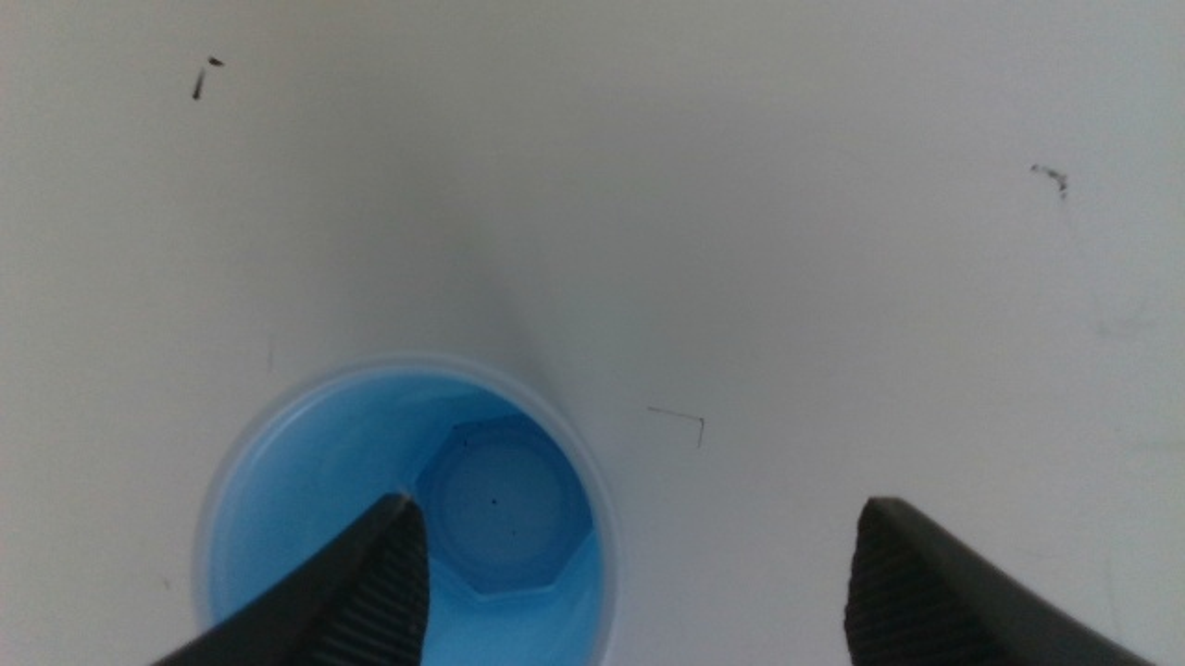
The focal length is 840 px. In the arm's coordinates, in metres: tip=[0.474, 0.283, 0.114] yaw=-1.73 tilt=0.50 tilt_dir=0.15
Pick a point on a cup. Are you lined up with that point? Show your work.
Cup: pixel (497, 500)
Spot straight below the gripper: (681, 500)
Gap right in the picture ≈ -0.047 m
Gap up in the picture ≈ 0.001 m
Picture right, in the arm's axes = (cos(yaw), sin(yaw)) = (cos(-1.73), sin(-1.73)) = (-0.159, -0.987)
Picture up, in the arm's axes = (-sin(yaw), cos(yaw)) = (0.987, -0.159)
Move = gap right × picture right + gap up × picture up = -0.047 × (-0.159, -0.987) + 0.001 × (0.987, -0.159) = (0.008, 0.046) m
New position = tip + move = (0.474, 0.283) + (0.008, 0.046) = (0.482, 0.329) m
Distance to move = √(0.008² + 0.046²) = 0.047 m
Lined up (within 0.02 m)? 0.047 ≥ 0.02, so no
